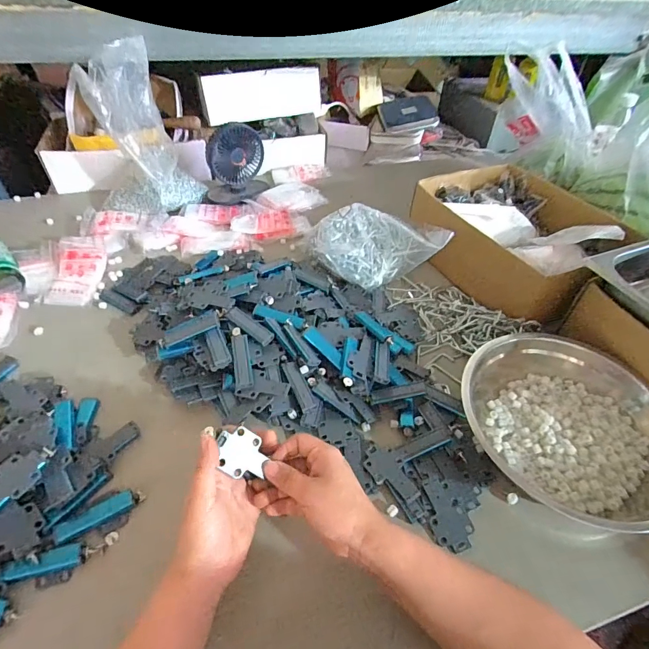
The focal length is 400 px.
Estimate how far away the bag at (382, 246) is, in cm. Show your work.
Edges: (315, 226), (428, 259)
Real span: about 21.1 cm
Span in the image = sqrt((428 - 315)^2 + (259 - 226)^2) = 118 px
Distance from the camera = focal length * real span / span in the image = 400 * 21.1 / 118 = 71.5 cm
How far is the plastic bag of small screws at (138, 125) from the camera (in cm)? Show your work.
Edges: (104, 44), (176, 211)
Real span: about 35.3 cm
Span in the image = sqrt((176 - 104)^2 + (211 - 44)^2) = 182 px
Distance from the camera = focal length * real span / span in the image = 400 * 35.3 / 182 = 77.6 cm
